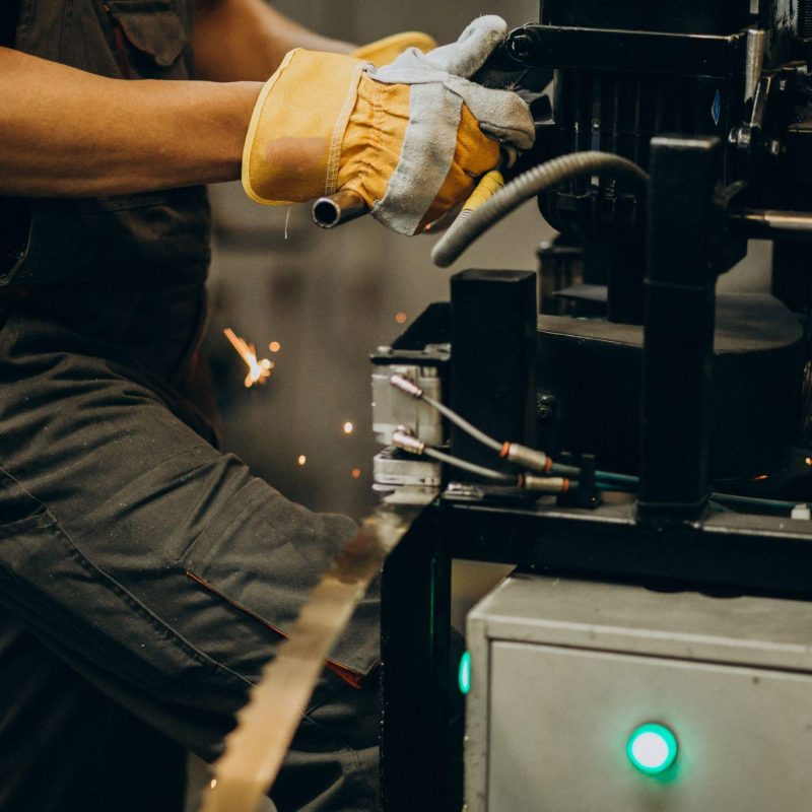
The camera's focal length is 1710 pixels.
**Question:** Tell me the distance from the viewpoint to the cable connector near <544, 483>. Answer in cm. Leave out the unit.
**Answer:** 136.7

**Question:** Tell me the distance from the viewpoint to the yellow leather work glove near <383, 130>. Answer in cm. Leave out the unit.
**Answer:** 148.9

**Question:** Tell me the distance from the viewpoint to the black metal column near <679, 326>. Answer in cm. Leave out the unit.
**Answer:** 130.3

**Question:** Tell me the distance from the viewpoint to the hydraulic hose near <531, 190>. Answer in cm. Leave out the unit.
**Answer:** 125.6

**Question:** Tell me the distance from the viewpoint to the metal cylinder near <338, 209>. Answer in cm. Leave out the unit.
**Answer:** 138.3

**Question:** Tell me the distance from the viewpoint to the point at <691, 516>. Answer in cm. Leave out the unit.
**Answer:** 134.7

